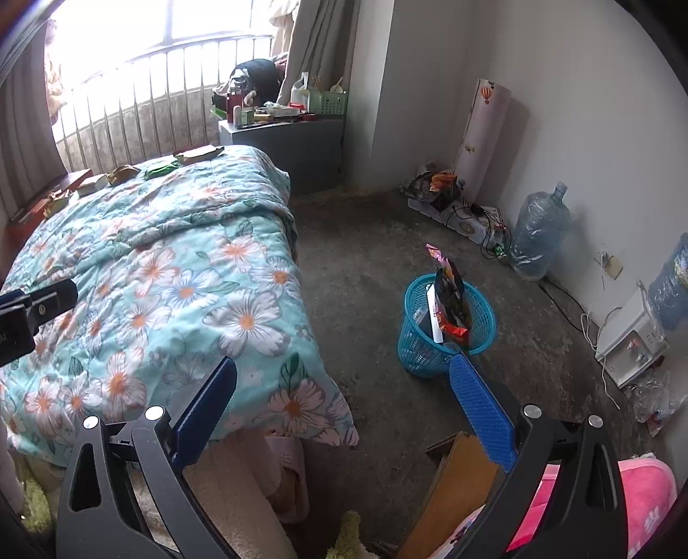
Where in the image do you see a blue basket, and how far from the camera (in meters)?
[447, 331], 0.526 meters

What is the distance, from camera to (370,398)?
2.187 ft

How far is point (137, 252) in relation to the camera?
26.5cm

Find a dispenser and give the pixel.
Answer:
(632, 344)

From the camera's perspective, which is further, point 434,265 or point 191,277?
point 434,265

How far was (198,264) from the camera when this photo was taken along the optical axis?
0.261 m

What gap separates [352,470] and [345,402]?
1.507 feet

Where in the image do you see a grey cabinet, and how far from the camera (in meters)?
(284, 142), 1.079 meters

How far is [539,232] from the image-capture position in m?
0.949

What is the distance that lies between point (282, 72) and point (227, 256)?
165.0 centimetres

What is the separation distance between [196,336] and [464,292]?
557 mm

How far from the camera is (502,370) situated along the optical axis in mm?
737

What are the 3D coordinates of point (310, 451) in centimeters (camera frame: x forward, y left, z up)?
(55.3, 7.5, -41.1)

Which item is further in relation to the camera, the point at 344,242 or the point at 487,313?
the point at 344,242

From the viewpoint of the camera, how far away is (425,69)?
0.991m

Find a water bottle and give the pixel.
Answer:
[540, 232]

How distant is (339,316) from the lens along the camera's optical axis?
846 mm

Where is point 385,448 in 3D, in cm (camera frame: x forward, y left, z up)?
(57.1, -11.3, -41.6)

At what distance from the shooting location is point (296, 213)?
123.3 cm

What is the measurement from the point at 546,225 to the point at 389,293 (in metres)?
0.811
